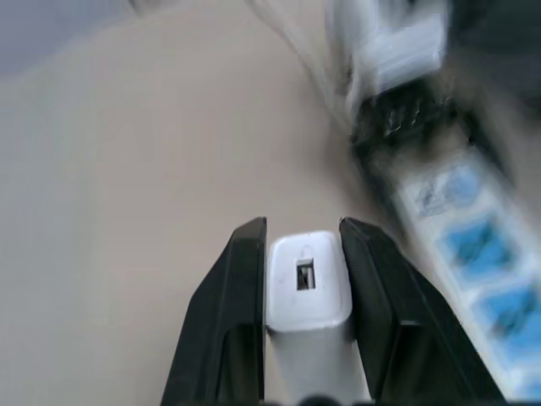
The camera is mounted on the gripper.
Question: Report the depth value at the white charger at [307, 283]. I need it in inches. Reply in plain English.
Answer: The white charger at [307, 283] has a depth from the camera of 3.3 in.

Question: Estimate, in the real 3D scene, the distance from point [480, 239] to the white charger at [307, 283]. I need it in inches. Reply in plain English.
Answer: The distance from point [480, 239] to the white charger at [307, 283] is 6.5 in.

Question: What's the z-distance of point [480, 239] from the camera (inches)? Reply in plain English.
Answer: Point [480, 239] appears at a camera distance of 7.9 in.

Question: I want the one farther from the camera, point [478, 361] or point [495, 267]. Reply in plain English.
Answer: From the camera's viewpoint, the farther of point [478, 361] and point [495, 267] is point [495, 267].

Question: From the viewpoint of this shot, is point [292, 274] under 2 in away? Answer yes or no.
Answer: no

